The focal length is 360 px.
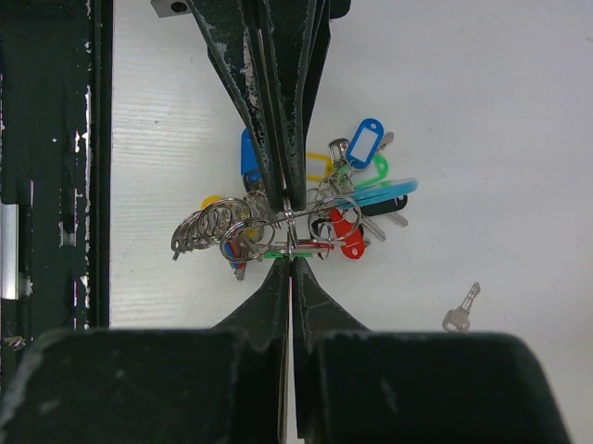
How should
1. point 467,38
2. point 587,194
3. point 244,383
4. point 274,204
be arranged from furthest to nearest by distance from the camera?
point 587,194, point 467,38, point 274,204, point 244,383

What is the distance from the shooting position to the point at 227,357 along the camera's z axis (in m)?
0.033

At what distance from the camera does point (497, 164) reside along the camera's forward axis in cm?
33.4

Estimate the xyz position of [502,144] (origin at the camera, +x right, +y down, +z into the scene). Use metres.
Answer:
(0.193, -0.074, 0.335)

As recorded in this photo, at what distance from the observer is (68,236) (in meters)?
0.267

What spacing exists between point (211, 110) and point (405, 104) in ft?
0.549

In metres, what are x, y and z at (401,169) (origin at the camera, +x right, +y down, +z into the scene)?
(0.092, -0.047, 0.317)

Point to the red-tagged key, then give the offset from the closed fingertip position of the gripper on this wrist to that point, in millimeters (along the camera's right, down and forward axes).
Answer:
(344,232), offset (41, -9, 146)

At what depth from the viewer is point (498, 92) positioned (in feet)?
1.100

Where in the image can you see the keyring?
(389, 192)

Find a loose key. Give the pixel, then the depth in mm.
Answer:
(460, 312), 325 mm

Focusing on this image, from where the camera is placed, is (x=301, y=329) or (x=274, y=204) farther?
(x=274, y=204)

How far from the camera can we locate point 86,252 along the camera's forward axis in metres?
0.269

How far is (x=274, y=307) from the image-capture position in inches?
3.62

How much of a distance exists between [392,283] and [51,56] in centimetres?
32.2

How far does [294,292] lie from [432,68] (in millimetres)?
296

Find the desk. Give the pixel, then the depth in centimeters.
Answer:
[482,111], 33.2 centimeters

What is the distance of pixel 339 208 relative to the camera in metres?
0.287

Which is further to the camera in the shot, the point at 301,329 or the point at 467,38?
the point at 467,38

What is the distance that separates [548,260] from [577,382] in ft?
0.404

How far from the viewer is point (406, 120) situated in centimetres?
31.8
